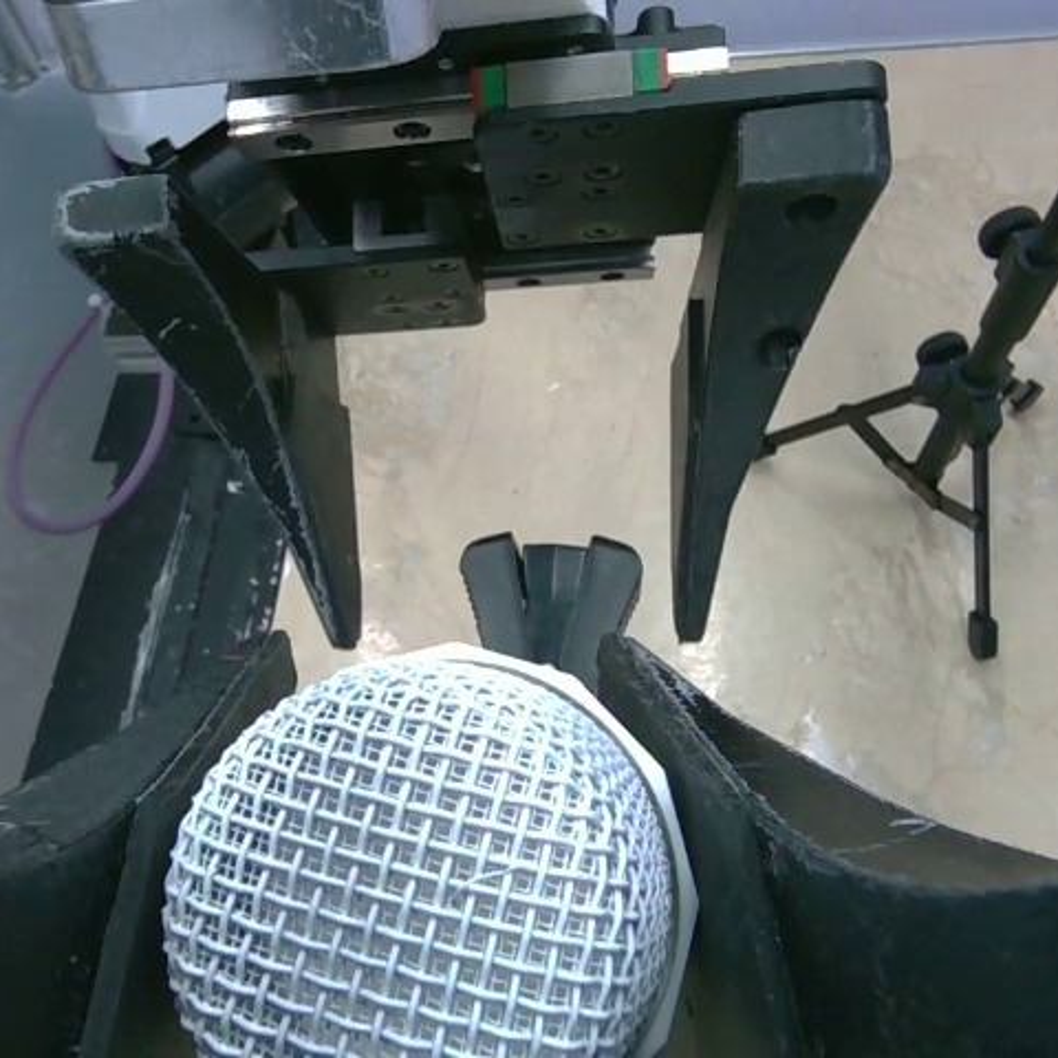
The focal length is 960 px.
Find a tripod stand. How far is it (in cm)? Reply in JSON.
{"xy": [966, 384], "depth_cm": 40.3}
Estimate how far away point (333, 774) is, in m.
0.087
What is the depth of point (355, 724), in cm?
9.0
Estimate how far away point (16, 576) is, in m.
0.534
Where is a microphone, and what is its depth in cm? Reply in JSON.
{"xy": [435, 902], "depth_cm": 8.0}
